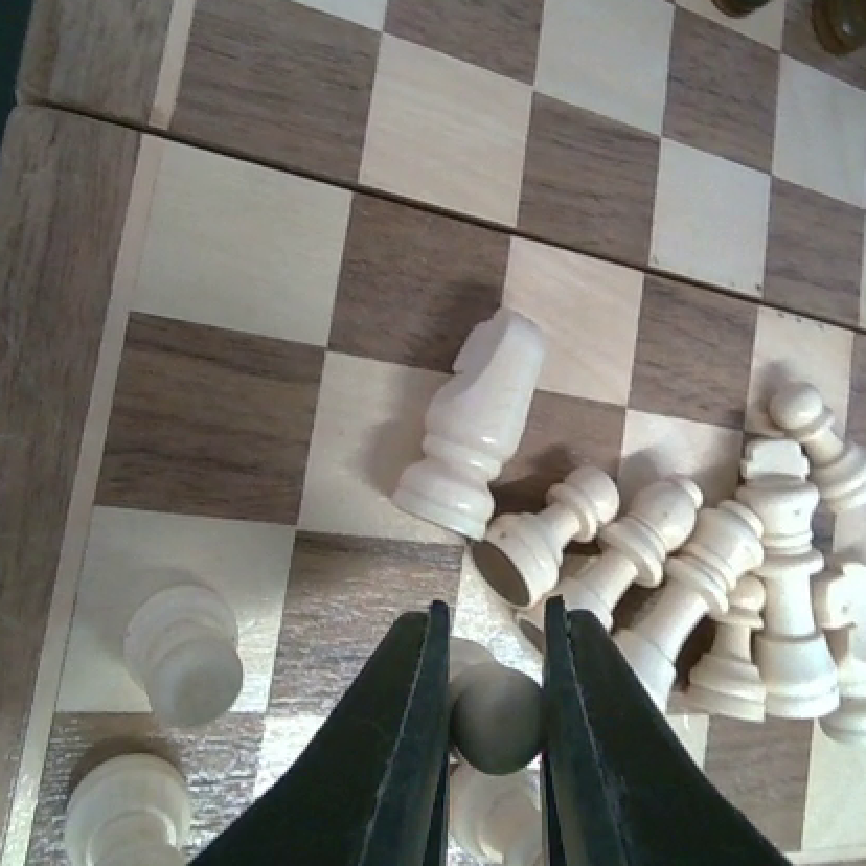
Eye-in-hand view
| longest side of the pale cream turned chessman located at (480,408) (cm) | 3.7 |
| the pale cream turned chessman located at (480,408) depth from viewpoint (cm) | 13.3 |
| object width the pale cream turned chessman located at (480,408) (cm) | 1.5 |
